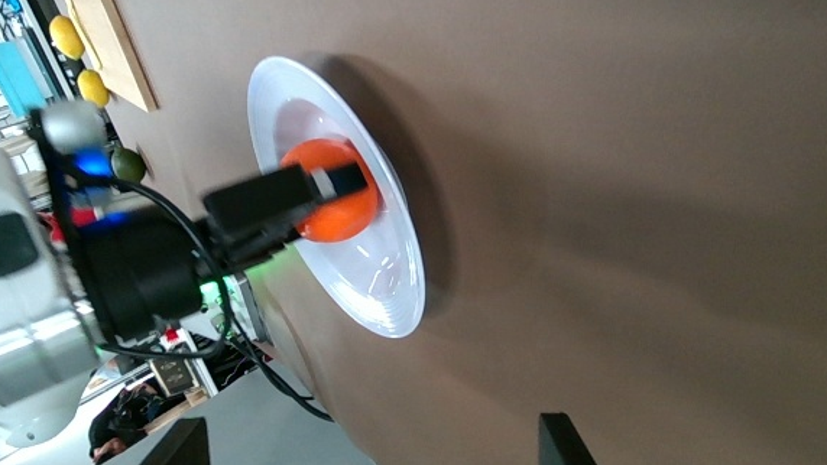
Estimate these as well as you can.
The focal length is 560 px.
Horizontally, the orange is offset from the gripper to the left.
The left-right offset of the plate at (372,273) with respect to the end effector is two centimetres to the left.
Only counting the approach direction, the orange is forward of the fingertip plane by twenty-one centimetres.
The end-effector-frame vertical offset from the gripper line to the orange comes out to three centimetres up.
